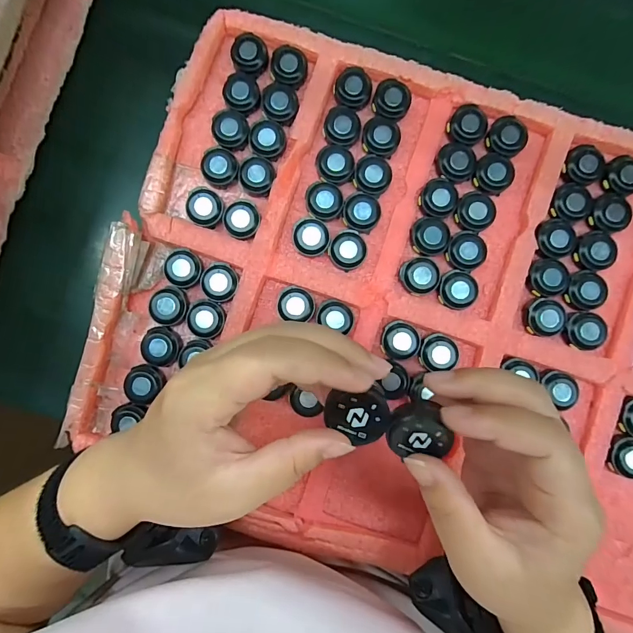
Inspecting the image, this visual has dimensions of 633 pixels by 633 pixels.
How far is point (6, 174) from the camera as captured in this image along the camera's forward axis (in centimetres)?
31.0

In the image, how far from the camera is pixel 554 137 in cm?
30.1

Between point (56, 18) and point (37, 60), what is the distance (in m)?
0.041

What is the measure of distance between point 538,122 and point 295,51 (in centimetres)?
19.9

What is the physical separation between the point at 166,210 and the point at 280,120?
11.7cm

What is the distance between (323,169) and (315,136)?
1.27 inches

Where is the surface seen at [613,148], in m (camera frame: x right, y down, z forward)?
(0.232, -0.132, 0.300)

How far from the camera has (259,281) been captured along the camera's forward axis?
0.296m

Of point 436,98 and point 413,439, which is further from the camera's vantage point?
point 436,98

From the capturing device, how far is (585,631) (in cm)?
19.6

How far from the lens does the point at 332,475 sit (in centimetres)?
29.9

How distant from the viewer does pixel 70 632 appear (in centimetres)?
17.1

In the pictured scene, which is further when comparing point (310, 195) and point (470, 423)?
point (310, 195)

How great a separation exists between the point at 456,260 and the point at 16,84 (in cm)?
38.6

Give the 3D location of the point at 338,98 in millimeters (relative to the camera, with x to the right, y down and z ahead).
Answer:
(17, -177, 308)

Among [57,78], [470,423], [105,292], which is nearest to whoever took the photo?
[470,423]

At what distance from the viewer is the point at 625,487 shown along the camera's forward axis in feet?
0.983

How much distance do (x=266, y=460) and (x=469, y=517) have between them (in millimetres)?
92

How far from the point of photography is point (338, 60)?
0.301 metres

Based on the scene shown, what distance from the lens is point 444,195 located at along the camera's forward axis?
297 mm

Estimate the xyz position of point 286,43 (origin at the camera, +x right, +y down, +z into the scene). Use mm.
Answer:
(-24, -220, 304)

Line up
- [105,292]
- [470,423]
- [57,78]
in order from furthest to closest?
1. [57,78]
2. [105,292]
3. [470,423]

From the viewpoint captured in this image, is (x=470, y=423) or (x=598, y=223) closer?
(x=470, y=423)
